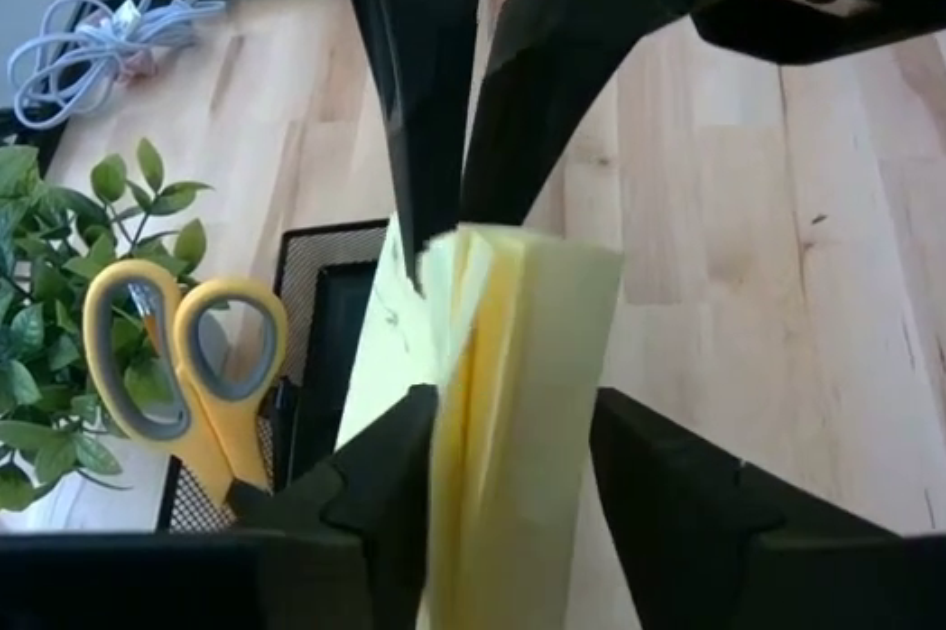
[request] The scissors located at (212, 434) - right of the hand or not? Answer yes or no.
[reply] No
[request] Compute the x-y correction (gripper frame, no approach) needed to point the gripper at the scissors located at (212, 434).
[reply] 10.7 centimetres left, 6.5 centimetres down
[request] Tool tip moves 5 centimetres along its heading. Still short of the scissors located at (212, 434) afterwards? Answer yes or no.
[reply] Yes
